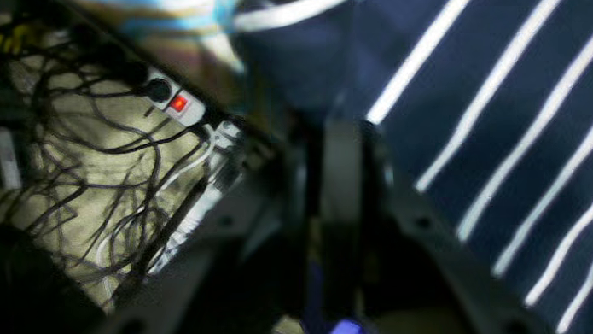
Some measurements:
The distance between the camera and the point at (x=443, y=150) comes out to 145 mm.
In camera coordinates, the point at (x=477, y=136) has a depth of 148 mm.
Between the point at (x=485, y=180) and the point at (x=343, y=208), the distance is 84 mm.
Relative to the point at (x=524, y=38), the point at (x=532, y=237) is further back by 27 mm.
